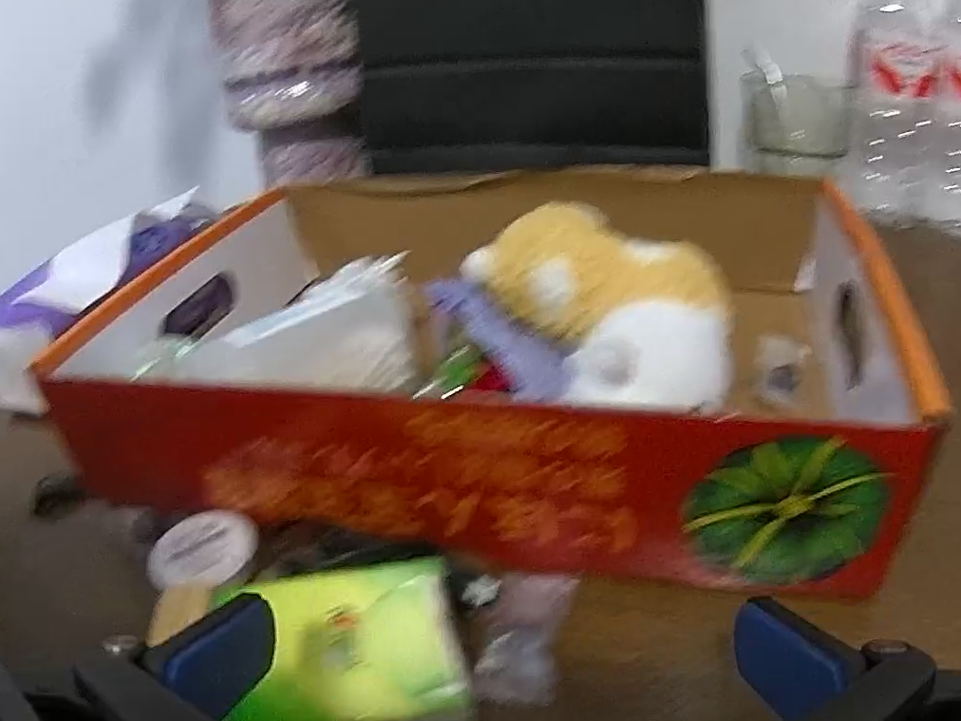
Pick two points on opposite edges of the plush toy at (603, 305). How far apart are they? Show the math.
True size ≈ 9.6 cm
Edge pixels: (496, 300), (730, 312)
Size in the image = √((730 - 496)² + (312 - 300)²) = 234 px
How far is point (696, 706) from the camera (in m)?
0.184
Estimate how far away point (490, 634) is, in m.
0.209
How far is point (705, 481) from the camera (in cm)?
18.9
